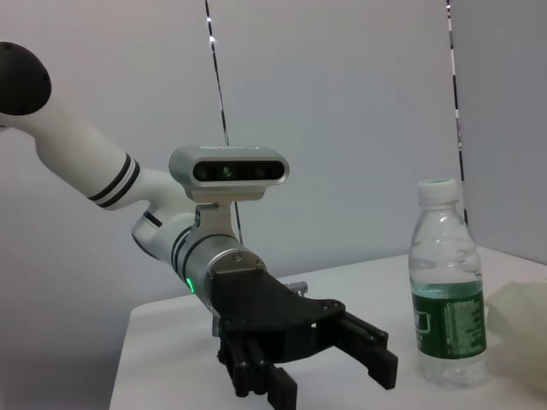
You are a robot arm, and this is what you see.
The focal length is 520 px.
From where the camera stands, is the point at (303, 384) or the point at (390, 246) closer? the point at (303, 384)
Estimate the distance between the camera and the point at (89, 228). 81.5 cm
Given the point at (136, 394) and the point at (235, 48), return the one farther from the camera. the point at (235, 48)
Find the depth of the point at (511, 225). 81.0 cm
How far from the camera would you say the point at (17, 141) is? 78.1 cm
Measure the point at (235, 48) to the point at (136, 394), straight line. 54.5 cm
